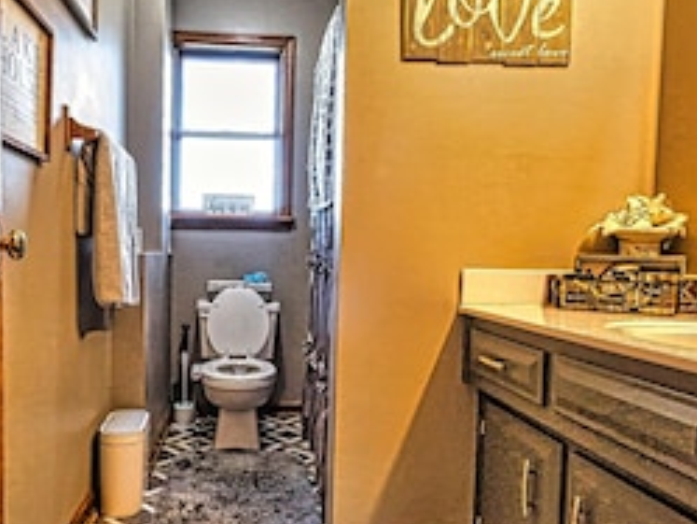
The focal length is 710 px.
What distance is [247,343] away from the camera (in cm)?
385

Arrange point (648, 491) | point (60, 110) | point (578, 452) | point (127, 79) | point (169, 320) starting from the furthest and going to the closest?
point (169, 320) → point (127, 79) → point (60, 110) → point (578, 452) → point (648, 491)

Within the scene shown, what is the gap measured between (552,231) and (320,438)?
1149 mm

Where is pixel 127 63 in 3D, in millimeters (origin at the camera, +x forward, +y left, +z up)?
(3174, 1019, 893)

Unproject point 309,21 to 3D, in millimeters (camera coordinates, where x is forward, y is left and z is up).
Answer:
(4122, 254, 1364)

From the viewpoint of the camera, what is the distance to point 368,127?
7.00ft

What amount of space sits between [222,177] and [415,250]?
2272mm

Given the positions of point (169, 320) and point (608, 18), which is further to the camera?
point (169, 320)

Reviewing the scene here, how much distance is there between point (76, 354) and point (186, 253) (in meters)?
1.84

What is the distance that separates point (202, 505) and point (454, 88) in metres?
1.72

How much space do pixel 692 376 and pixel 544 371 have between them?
521 millimetres

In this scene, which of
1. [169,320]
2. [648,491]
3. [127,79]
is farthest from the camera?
[169,320]

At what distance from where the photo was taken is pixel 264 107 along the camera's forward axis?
420 cm

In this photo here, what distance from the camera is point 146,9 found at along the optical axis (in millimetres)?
3370

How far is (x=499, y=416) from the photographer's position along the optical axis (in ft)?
6.51

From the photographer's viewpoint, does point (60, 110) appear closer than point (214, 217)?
Yes

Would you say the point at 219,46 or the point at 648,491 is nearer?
the point at 648,491

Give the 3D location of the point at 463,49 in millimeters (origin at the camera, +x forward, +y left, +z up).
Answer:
(2153, -318, 616)

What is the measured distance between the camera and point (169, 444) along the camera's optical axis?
3463mm

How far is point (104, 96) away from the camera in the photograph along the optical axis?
2700 millimetres

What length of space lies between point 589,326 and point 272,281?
270cm

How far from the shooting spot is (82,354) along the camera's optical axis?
92.7 inches

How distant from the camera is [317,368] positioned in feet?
9.51
